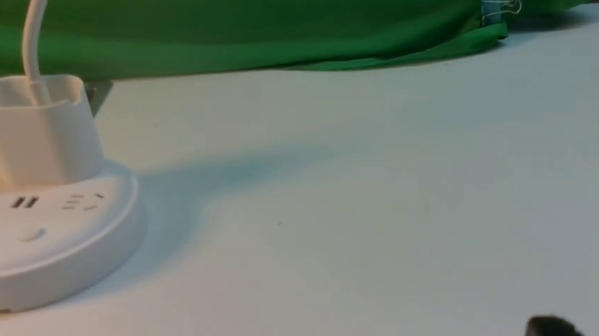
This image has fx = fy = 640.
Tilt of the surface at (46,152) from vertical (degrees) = 1 deg
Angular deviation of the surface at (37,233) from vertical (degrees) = 88 deg
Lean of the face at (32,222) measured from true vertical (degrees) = 89 deg
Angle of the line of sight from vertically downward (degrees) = 59 deg
